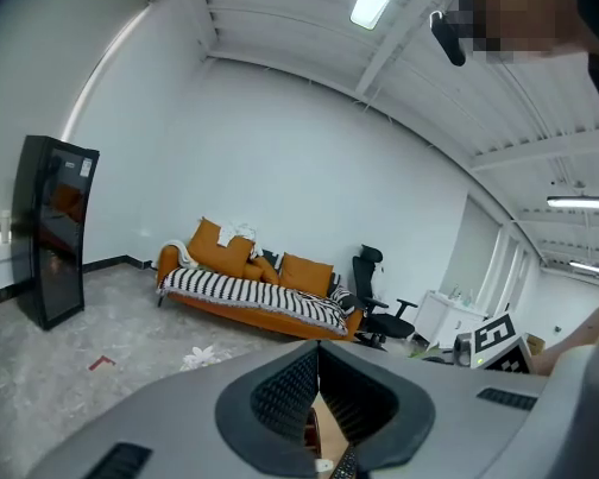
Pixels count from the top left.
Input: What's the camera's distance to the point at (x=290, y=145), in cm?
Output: About 184.8 centimeters from the camera.
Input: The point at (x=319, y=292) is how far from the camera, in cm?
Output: Approximately 172.3 centimeters.
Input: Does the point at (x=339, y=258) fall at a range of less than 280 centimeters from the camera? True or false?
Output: true
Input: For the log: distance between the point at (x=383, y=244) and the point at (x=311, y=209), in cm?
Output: They're about 93.8 centimeters apart.
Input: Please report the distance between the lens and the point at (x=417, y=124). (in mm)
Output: About 1789 millimeters from the camera.
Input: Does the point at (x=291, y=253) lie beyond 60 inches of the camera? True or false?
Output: true
